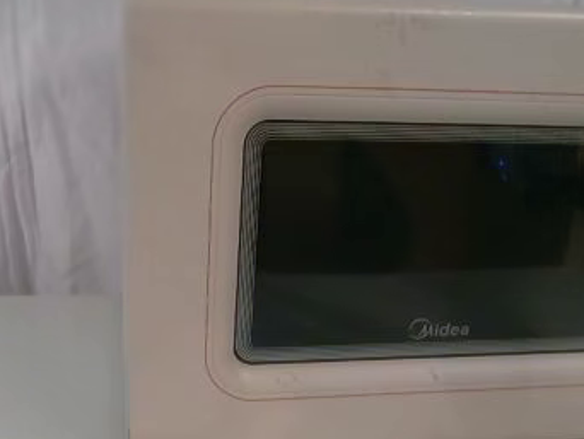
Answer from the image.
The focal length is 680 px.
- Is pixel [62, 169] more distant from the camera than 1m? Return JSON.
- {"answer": false}
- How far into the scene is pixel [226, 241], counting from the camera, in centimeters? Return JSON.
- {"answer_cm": 32.6}
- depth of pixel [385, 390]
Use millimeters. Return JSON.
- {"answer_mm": 371}
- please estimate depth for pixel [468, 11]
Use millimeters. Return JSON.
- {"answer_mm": 320}
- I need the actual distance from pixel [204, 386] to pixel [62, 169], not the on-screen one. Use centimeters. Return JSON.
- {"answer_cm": 37.9}
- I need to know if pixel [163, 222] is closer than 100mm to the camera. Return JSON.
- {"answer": false}
